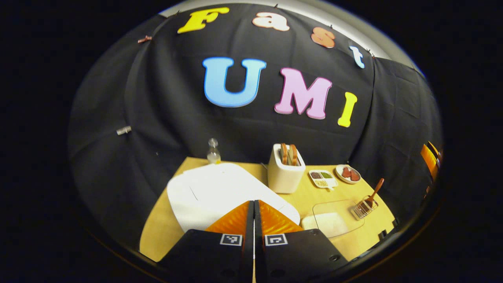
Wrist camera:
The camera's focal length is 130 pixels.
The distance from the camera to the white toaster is 46.7 cm.
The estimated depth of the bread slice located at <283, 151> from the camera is 48.5 cm.
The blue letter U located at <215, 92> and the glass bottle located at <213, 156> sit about 35.9 cm from each other.
